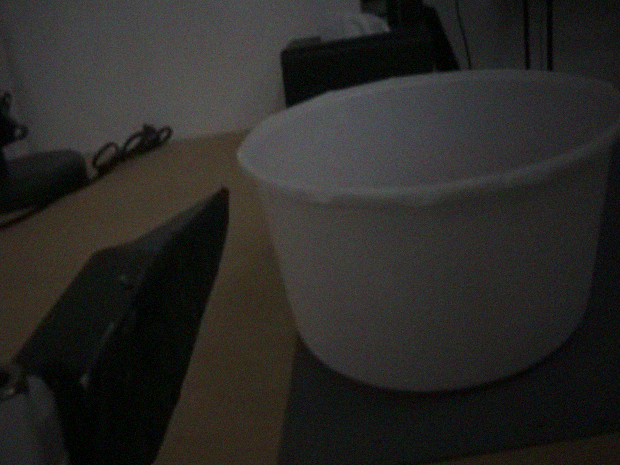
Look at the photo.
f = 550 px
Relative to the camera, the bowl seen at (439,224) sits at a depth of 0.227 m.
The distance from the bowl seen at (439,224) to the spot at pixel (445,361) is 0.060 m.
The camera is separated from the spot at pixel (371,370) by 0.277 m.
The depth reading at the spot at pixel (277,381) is 0.319 m.
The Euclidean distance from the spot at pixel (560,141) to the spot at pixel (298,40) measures 0.527 m.
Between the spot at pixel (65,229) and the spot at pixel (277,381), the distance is 0.378 m.
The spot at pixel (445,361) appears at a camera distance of 0.258 m.
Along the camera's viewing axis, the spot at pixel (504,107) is 0.390 m out.
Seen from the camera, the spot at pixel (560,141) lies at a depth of 0.349 m.
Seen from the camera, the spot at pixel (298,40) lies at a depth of 0.814 m.
